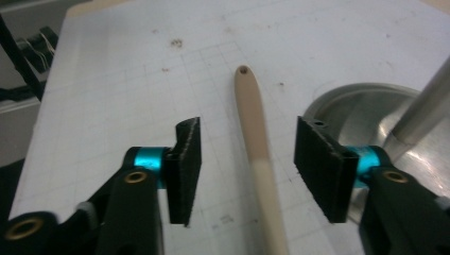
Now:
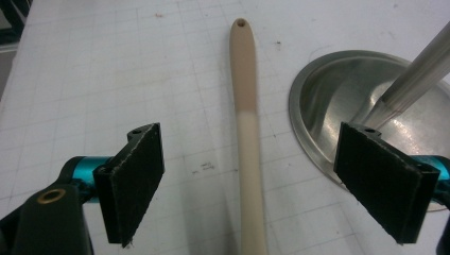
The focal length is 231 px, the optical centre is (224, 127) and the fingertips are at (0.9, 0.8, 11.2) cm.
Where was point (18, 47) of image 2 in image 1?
[38, 112]
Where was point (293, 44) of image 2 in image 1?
[295, 83]
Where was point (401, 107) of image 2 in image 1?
[414, 140]
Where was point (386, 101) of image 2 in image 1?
[397, 135]
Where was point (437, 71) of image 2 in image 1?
[446, 102]
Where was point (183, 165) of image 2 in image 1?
[202, 219]
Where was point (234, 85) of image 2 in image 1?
[243, 131]
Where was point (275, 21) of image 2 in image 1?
[275, 63]
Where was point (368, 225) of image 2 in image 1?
out of view
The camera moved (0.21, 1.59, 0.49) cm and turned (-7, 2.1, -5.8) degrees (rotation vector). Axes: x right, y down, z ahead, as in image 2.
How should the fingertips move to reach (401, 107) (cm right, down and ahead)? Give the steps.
Same point in image 1: (414, 140)
Lens distortion: small
Corrected for the turn = (414, 140) rotated by (7, -2.1, 5.8) degrees = (399, 130)
Shift in y = 130 - 107 = 23 px
Pixels from centre = 130 - 127 = 3 px
Depth = (focal length * move down - pixels from centre * move ahead) / shift = (231 * 1.59 - 3 * 0.49) / 23 = (367.29 - 1.47) / 23 = 365.82 / 23 = 15.9 cm
Right of the camera = (x - centre x) * depth / focal length = (401 - 224) * 15.9 / 231 = 12.2 cm
Down from the camera = (y - centre y) * depth / focal length = (107 - 127) * 15.9 / 231 = -1.4 cm
Offset = (right, down, depth) - fingertips = (12.2, -1.4, 15.9) - (0.9, 0.8, 11.2) = (11.3, -2.2, 4.7) cm
Is that point where the fingertips would close? no
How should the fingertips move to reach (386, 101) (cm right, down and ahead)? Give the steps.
Same point in image 1: (397, 135)
Lens distortion: small
Corrected for the turn = (397, 135) rotated by (7, -2.1, 5.8) degrees = (384, 124)
Shift in y = 124 - 101 = 23 px
Pixels from centre = 124 - 127 = -3 px
Depth = (focal length * move down - pixels from centre * move ahead) / shift = (231 * 1.59 - (-3) * 0.49) / 23 = (367.29 - (-1.47)) / 23 = 368.76 / 23 = 16.0 cm
Right of the camera ~ 11.4 cm
Down from the camera ~ -1.9 cm
Offset = (right, down, depth) - fingertips = (11.4, -1.9, 16.0) - (0.9, 0.8, 11.2) = (10.5, -2.7, 4.8) cm
Is that point where the fingertips would close? no
